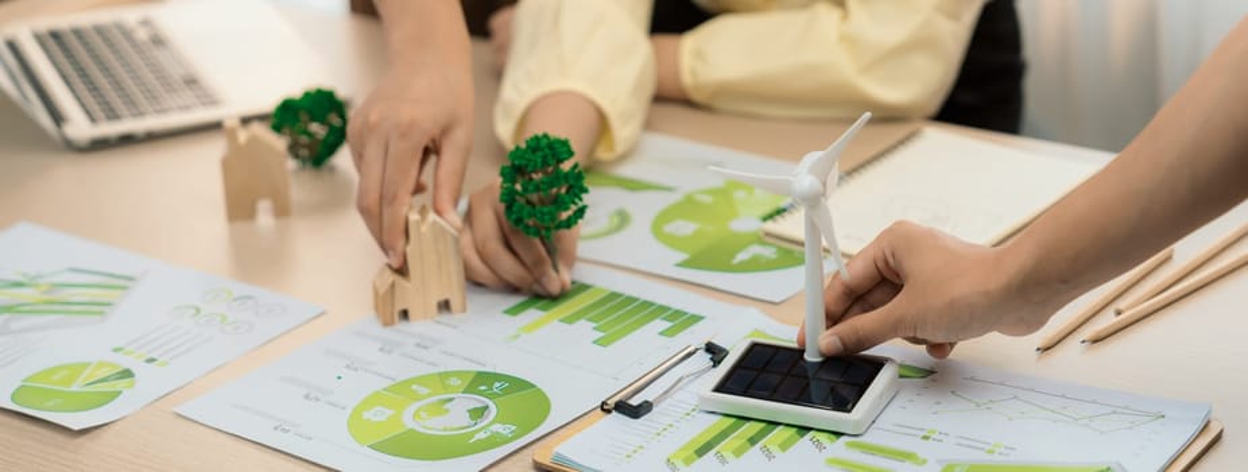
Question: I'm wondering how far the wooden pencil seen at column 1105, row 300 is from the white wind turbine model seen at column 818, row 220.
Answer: approximately 0.23 m

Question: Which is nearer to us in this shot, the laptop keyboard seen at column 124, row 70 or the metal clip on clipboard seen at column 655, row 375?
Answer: the metal clip on clipboard

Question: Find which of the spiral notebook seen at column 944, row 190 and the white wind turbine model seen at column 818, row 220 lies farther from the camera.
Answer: the spiral notebook

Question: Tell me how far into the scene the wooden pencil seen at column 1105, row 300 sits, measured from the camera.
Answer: approximately 1.37 m

